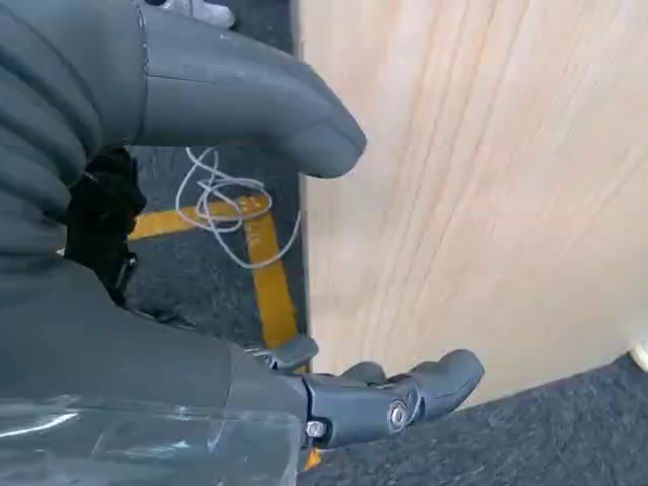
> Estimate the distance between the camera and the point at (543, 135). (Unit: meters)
0.211
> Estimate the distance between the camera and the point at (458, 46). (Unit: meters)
0.160
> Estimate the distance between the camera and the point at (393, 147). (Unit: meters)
0.194
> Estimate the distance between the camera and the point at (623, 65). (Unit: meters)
0.185
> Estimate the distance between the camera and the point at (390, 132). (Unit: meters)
0.187
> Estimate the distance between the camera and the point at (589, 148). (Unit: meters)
0.229
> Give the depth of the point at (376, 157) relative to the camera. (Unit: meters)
0.197
